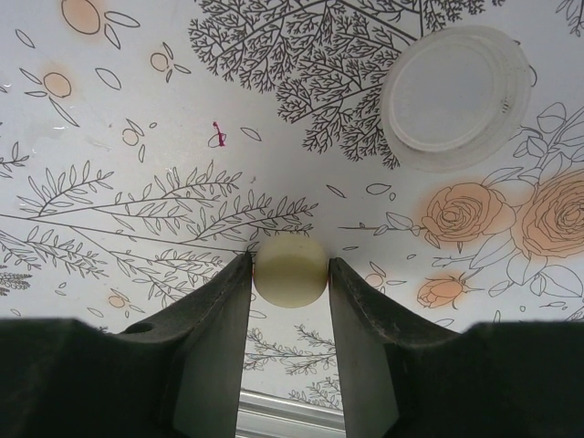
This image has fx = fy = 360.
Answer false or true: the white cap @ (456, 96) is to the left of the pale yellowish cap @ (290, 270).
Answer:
false
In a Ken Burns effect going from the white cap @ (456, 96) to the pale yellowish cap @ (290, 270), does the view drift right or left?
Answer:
left
